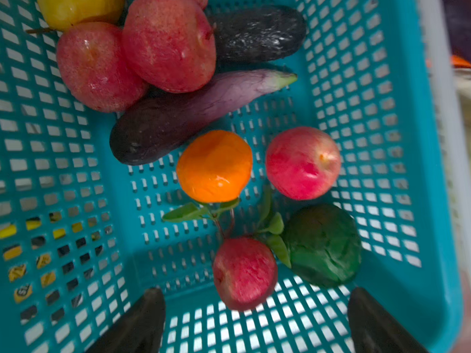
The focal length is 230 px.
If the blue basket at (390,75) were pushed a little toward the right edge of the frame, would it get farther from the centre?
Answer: yes
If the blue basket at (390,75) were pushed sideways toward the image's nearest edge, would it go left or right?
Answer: right
